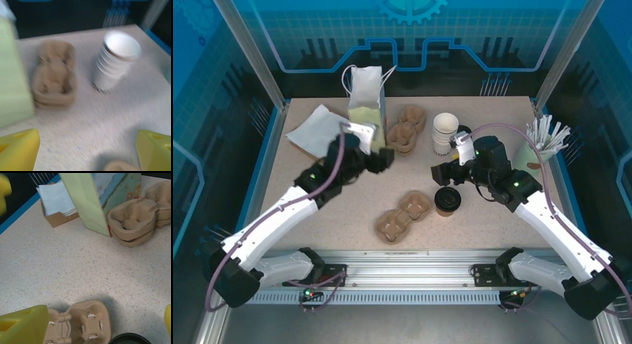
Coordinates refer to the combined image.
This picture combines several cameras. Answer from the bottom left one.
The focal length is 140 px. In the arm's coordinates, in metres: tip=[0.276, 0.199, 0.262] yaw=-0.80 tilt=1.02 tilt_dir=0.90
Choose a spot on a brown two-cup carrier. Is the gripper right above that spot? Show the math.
Brown two-cup carrier: at (78, 324)
Spot straight below the gripper: (126, 331)
Gap right in the image ≈ -0.118 m
Gap up in the image ≈ 0.024 m
Image right, in the arm's axes = (cos(yaw), sin(yaw)) = (cos(-0.80), sin(-0.80)) = (0.697, -0.717)
Image up, in the arm's axes = (-sin(yaw), cos(yaw)) = (0.717, 0.697)
Move = gap right × image right + gap up × image up = -0.118 × (0.697, -0.717) + 0.024 × (0.717, 0.697) = (-0.065, 0.101) m
New position = tip + move = (0.276, 0.199) + (-0.065, 0.101) = (0.211, 0.300) m
Distance to move = √((-0.065)² + 0.101²) = 0.120 m
Lined up (within 0.02 m)? 0.120 ≥ 0.02, so no
